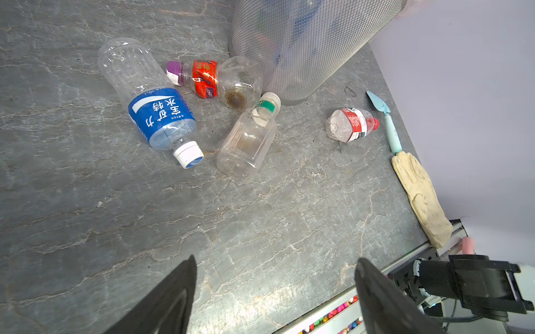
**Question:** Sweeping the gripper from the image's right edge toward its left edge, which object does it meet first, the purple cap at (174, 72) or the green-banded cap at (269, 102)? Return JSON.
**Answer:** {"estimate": "the green-banded cap"}

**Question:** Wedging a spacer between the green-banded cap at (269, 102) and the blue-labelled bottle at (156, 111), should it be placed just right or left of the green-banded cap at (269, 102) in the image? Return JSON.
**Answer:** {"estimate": "left"}

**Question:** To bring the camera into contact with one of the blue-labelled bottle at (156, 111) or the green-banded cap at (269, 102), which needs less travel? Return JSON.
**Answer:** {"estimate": "the blue-labelled bottle"}

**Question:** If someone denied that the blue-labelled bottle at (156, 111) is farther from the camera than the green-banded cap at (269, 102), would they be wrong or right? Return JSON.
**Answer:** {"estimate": "right"}

